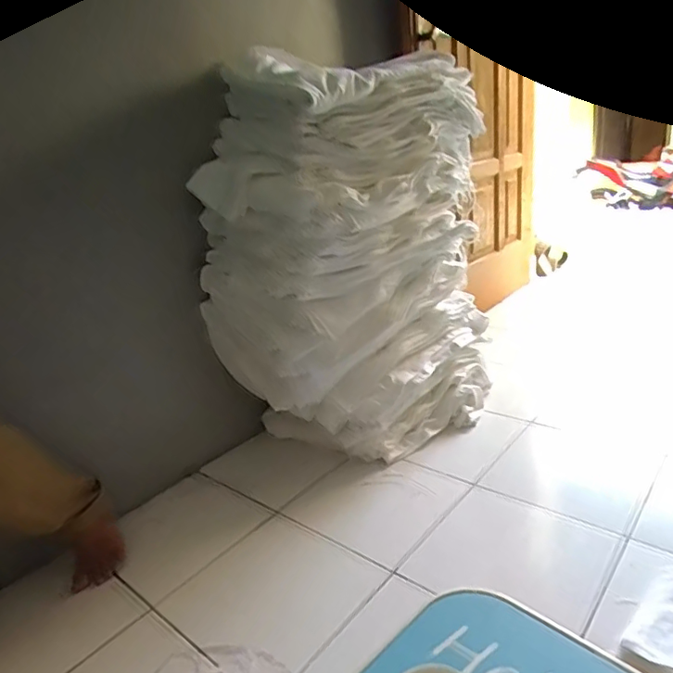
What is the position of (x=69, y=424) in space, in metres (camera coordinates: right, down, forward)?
(-0.619, 0.203, 1.234)

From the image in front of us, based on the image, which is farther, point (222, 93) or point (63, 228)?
point (222, 93)

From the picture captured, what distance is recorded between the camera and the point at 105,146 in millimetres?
817

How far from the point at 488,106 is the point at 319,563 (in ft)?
5.50

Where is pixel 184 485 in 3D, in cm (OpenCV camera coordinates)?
(-35.3, 34.7, 124.4)

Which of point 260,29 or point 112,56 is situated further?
point 260,29

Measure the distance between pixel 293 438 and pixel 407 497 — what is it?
1.173ft

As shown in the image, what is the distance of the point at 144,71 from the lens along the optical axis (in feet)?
2.85

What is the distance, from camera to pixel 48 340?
1025mm

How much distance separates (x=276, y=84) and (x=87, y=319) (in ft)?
1.98

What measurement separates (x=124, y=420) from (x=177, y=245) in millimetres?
497

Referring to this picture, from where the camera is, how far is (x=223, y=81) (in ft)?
3.76

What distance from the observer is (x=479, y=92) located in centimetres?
188.1

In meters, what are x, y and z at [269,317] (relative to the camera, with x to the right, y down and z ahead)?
(-0.148, -0.042, 1.172)

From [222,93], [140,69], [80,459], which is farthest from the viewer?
[80,459]

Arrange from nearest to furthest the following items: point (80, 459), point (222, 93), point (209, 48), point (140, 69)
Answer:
point (140, 69) < point (209, 48) < point (222, 93) < point (80, 459)

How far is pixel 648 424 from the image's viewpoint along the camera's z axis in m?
2.34

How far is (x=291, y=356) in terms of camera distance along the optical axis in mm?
1145

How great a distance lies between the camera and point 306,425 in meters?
1.37

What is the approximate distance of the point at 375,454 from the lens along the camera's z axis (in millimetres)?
1248

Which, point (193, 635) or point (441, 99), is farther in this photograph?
point (441, 99)

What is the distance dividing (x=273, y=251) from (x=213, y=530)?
0.59 metres

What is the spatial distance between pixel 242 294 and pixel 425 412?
21.28 inches
